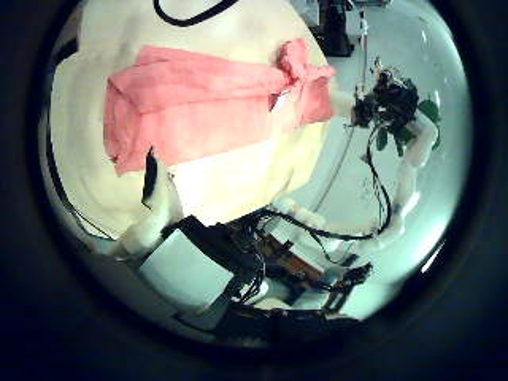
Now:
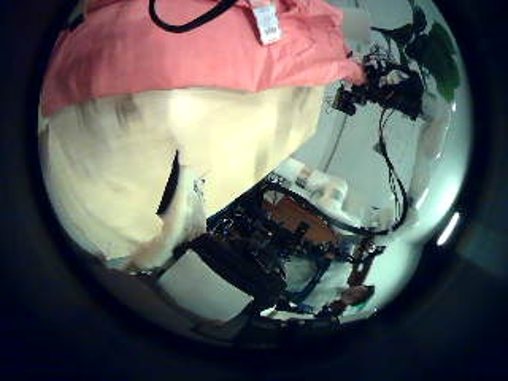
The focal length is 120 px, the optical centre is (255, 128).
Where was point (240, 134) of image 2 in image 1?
[267, 172]
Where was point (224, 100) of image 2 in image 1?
[267, 155]
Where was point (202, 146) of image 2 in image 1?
[251, 175]
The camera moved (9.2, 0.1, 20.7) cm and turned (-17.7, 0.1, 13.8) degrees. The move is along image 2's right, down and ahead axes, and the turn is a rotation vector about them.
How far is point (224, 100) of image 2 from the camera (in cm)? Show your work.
Same point in image 1: (267, 155)
Lens distortion: small
Corrected for the turn = (267, 155) rotated by (17.7, -0.1, -13.8) degrees = (268, 114)
Shift in x = 268 - 224 = 44 px
Pixels from centre = 268 - 255 = 13 px
Depth = (focal length × move right - pixels from centre × move ahead) / shift = (120 × 9.2 - 13 × 20.7) / 44 = (1104 - 269.1) / 44 = 834.9 / 44 = 19.0 cm
